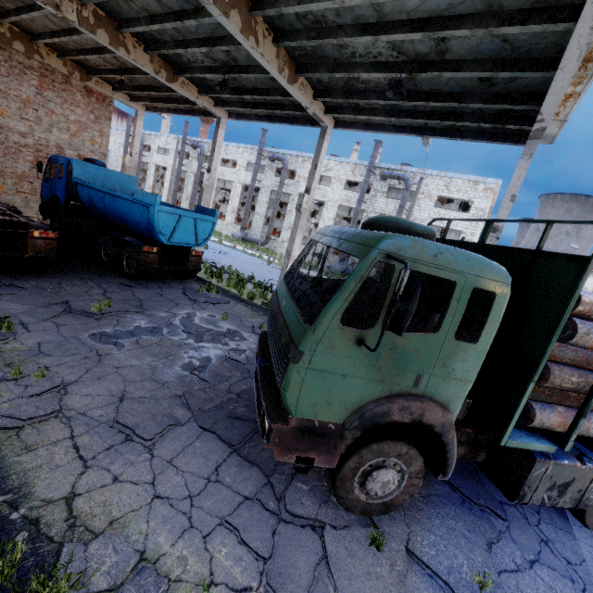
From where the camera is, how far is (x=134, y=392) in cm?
522

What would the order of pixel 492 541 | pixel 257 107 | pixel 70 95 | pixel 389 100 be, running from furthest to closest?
1. pixel 70 95
2. pixel 257 107
3. pixel 389 100
4. pixel 492 541

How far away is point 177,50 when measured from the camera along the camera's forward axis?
10086 mm

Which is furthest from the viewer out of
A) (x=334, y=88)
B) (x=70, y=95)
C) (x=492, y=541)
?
(x=70, y=95)

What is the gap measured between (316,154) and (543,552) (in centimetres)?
1266

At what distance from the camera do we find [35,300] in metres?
7.43

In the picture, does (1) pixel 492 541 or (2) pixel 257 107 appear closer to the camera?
(1) pixel 492 541

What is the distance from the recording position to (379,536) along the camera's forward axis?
142 inches

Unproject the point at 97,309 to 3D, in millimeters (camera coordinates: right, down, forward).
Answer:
(-5124, 346, 7645)

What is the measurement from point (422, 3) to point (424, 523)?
9.31 meters

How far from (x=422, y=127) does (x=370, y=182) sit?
64.0 ft

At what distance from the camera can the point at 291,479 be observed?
433cm

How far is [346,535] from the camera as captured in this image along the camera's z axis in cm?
365

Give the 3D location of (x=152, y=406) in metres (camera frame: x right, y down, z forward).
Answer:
(-2.42, 1.84, 4.98)

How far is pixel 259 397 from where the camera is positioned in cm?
419

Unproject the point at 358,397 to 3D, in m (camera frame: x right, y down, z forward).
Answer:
(0.71, 1.17, 3.43)

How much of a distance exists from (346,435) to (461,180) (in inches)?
1105

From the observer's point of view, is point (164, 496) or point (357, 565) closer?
point (357, 565)

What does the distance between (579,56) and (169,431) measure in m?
9.40

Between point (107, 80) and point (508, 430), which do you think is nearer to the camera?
point (508, 430)

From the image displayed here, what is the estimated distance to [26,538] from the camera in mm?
2834

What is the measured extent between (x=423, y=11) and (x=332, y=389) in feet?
25.7

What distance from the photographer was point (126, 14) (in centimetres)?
948
